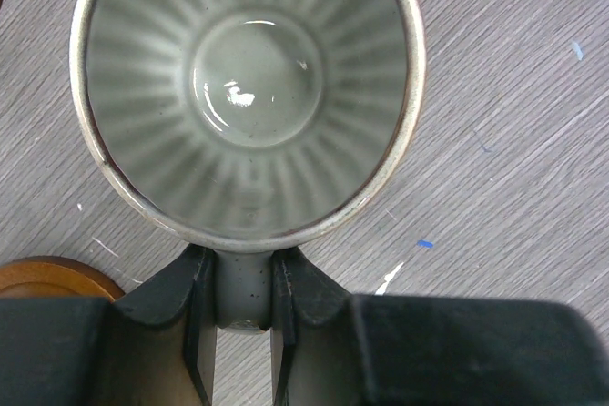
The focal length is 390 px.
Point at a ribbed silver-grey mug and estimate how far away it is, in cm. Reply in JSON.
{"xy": [247, 68], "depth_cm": 14.5}
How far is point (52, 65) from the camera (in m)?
0.199
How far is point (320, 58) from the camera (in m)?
0.135
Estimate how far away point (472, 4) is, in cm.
18.3
